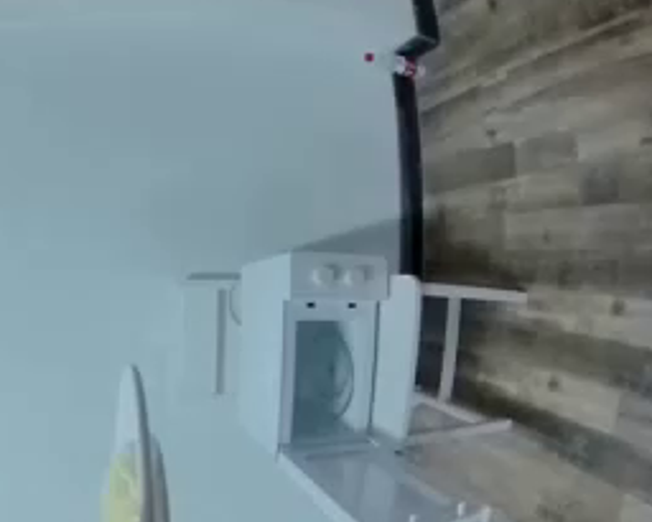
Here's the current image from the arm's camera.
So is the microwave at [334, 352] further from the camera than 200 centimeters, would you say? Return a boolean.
False
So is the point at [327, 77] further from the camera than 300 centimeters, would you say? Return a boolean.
False
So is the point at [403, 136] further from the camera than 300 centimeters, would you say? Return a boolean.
False
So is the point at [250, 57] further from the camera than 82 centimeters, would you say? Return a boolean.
True
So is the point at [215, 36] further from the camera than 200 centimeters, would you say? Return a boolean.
False
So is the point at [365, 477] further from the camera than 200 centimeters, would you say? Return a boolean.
False
